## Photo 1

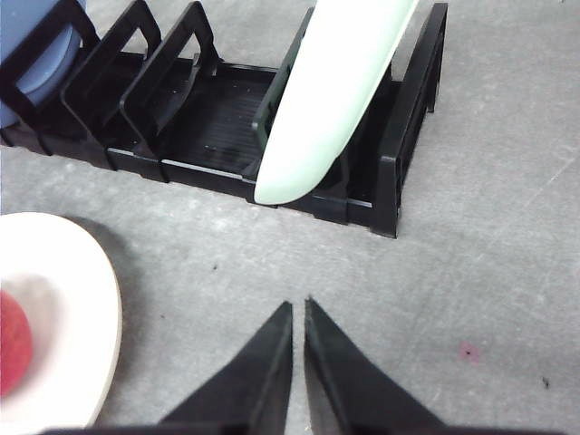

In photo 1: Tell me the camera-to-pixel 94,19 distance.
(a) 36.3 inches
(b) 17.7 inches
b
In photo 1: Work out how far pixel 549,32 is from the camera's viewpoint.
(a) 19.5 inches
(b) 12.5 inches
b
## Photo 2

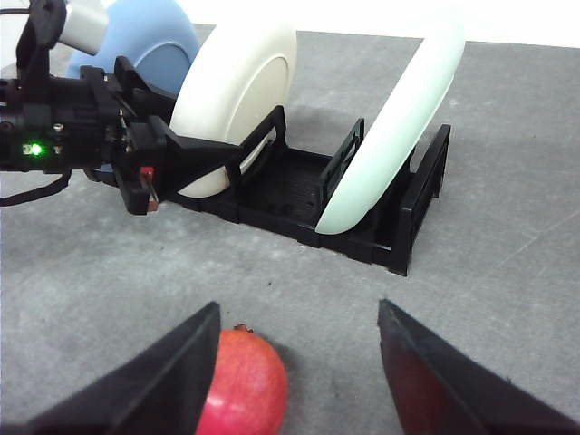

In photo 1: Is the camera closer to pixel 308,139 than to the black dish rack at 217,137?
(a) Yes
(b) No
a
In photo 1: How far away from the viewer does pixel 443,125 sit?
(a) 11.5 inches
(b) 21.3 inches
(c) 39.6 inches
a
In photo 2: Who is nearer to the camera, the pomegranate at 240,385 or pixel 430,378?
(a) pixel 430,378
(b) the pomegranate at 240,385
a
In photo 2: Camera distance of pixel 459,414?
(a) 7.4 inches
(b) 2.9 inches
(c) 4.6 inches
b
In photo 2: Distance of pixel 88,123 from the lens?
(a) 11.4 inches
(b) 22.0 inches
a
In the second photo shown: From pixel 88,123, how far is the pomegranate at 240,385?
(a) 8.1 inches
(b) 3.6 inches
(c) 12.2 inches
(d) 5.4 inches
a
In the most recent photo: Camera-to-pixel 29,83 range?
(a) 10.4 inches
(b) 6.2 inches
a
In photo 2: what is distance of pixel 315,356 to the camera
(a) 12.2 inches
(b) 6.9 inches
a
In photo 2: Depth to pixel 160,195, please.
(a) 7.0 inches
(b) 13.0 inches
b
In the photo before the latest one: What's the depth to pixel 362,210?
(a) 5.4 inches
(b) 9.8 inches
b
